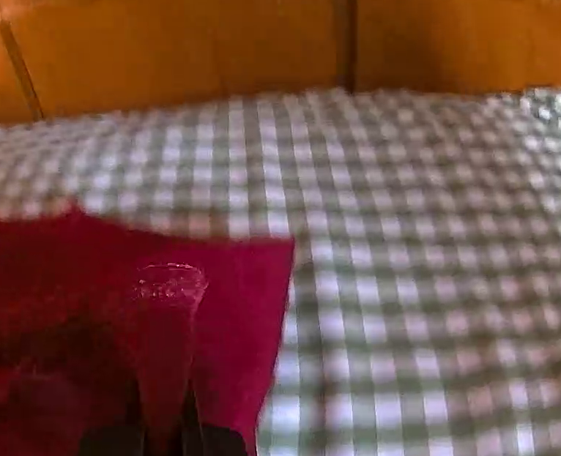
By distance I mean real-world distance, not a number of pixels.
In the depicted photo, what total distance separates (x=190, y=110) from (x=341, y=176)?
18.9 centimetres

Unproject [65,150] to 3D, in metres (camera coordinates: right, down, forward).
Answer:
(-0.206, -0.081, 0.405)

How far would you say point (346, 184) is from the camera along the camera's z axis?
37.2 cm

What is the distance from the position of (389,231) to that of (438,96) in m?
0.237

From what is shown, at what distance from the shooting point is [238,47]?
49.3cm

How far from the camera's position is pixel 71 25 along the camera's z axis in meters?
0.445

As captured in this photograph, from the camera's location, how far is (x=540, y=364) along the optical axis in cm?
25.2

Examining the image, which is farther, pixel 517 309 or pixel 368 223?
pixel 368 223

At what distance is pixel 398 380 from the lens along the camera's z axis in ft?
0.801

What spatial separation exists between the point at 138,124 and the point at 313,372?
1.039 ft

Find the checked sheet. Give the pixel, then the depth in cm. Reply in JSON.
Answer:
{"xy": [491, 307], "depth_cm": 28.8}

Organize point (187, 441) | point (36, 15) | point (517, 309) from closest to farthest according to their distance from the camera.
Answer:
1. point (187, 441)
2. point (517, 309)
3. point (36, 15)

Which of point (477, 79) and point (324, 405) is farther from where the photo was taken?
point (477, 79)

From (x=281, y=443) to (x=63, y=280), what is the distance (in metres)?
0.171

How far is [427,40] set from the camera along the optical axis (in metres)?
0.497

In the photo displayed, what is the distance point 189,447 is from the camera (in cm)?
8.1

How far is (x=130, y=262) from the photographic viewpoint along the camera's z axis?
0.285 m

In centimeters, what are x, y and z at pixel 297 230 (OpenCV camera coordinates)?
(1.3, 0.1, 32.9)
